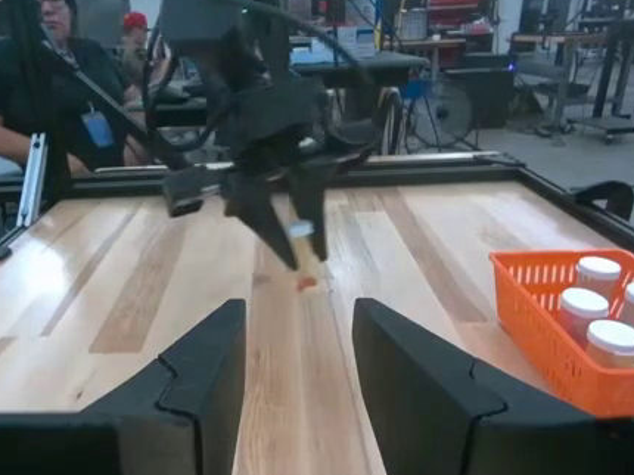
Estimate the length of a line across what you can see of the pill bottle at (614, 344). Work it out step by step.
True size ≈ 2.9 cm
Endpoints: (614, 320), (614, 368)
Size in the image = 368 - 320 = 48 px
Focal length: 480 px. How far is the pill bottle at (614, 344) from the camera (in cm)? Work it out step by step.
Distance from the camera = focal length × true size / size in the image = 480 × 2.9 / 48 = 29.0 cm
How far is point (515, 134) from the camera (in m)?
3.95
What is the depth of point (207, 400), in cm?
6.2
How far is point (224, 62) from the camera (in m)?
0.35
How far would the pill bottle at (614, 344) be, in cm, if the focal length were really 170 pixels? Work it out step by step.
Distance from the camera = focal length × true size / size in the image = 170 × 2.9 / 48 = 10.3 cm
